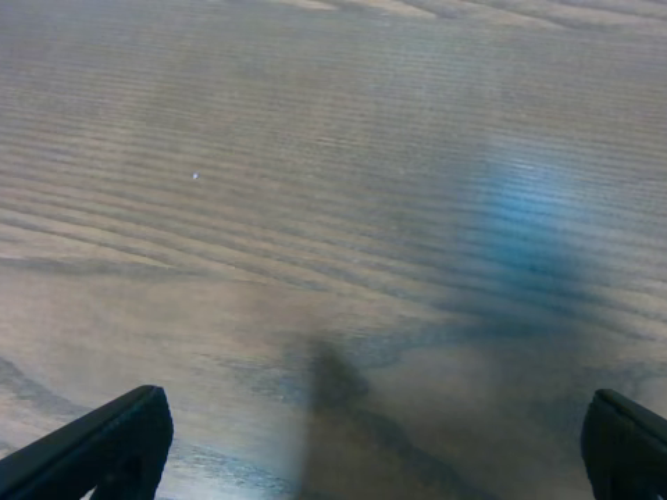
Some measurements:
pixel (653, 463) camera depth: 67 millimeters
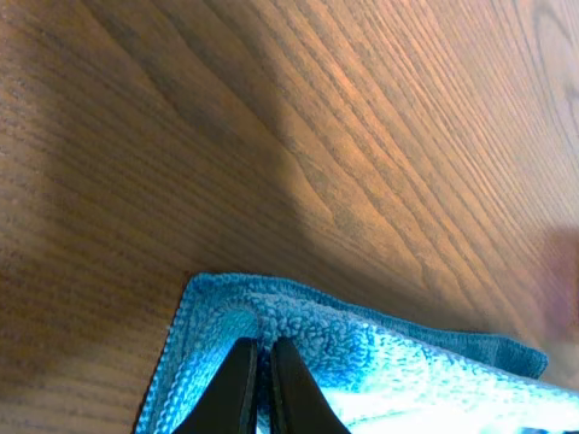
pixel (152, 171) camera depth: 119 millimeters
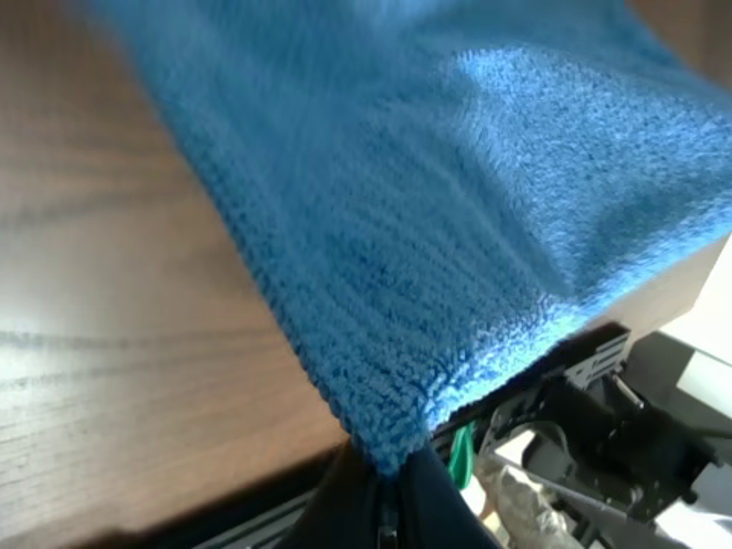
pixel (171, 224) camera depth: 212 millimeters
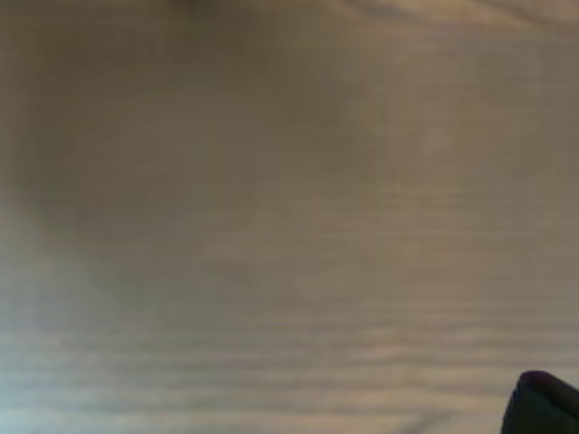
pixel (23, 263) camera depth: 246 millimeters
